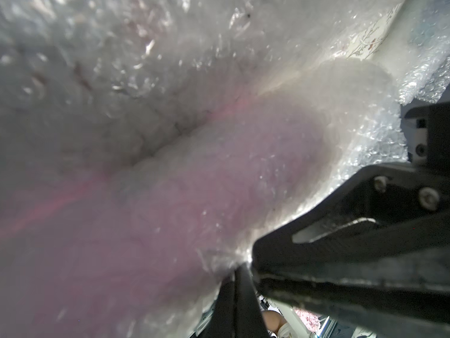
<question>can u tell if the bubble wrap seen at x=446, y=15 is left or right of gripper
(a) left
(b) right</question>
<answer>b</answer>
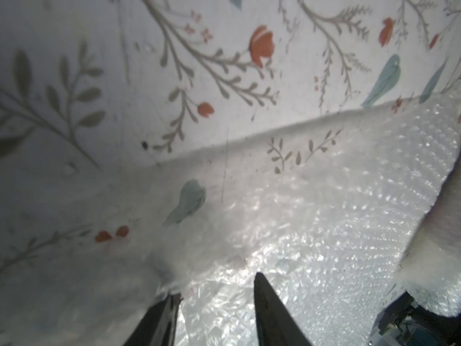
<question>can u tell if the bubble wrap seen at x=444, y=275 is left or right of gripper
(a) right
(b) left</question>
<answer>a</answer>
